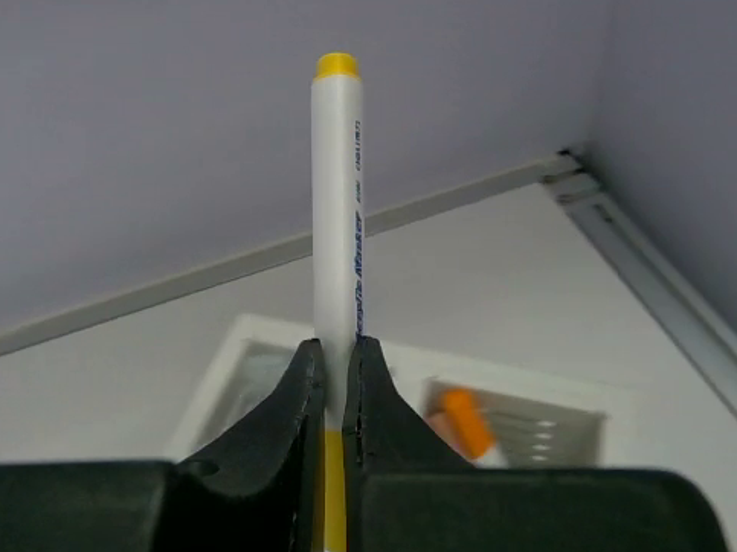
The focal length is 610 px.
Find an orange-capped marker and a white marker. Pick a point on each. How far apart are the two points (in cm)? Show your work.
Orange-capped marker: at (458, 401), depth ≈ 25.2 cm
White marker: at (336, 89), depth ≈ 14.7 cm
Difference in the image plane ≈ 10.8 cm
Depth difference = 25.2 - 14.7 = 10.5 cm
Total distance = sqrt(difference in the image plane^2 + depth difference^2) = sqrt(10.8^2 + 10.5^2) = 15.1 cm
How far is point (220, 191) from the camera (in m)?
0.481
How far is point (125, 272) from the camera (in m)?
0.504
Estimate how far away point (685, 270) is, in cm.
46.6
